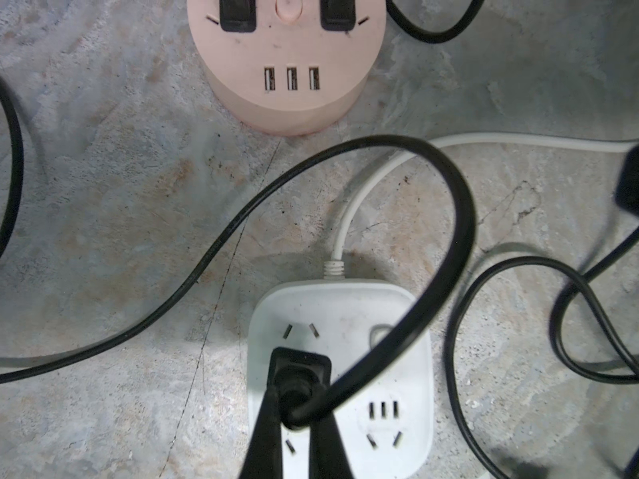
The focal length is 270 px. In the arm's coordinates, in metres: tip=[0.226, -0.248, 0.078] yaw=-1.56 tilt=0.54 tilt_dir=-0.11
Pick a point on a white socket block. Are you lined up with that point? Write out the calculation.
White socket block: pixel (340, 307)
Going straight down, the gripper lands at: (295, 396)
Error right in the image ≈ 0.026 m
Error up in the image ≈ 0.024 m
Image right, in the arm's axes = (cos(yaw), sin(yaw)) = (cos(-1.56), sin(-1.56)) = (0.011, -1.000)
Image up, in the arm's axes = (-sin(yaw), cos(yaw)) = (1.000, 0.011)
Move = error right × image right + error up × image up = 0.026 × (0.011, -1.000) + 0.024 × (1.000, 0.011) = (0.024, -0.026) m
Goal = tip + move = (0.226, -0.248) + (0.024, -0.026) = (0.250, -0.274) m
Distance to move = √(0.024² + (-0.026)²) = 0.035 m
Lined up (within 0.02 m)? 0.035 ≥ 0.02, so no
